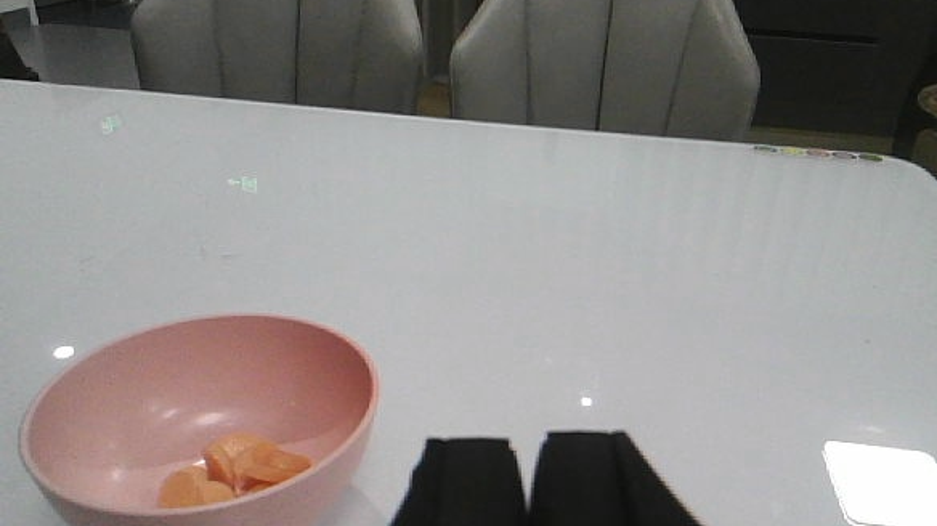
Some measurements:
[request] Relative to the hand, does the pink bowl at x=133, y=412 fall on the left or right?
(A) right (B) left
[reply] B
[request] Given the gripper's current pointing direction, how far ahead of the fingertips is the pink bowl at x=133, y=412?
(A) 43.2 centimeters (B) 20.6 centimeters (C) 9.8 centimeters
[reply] B
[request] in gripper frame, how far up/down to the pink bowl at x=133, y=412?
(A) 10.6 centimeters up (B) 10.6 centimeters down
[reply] B
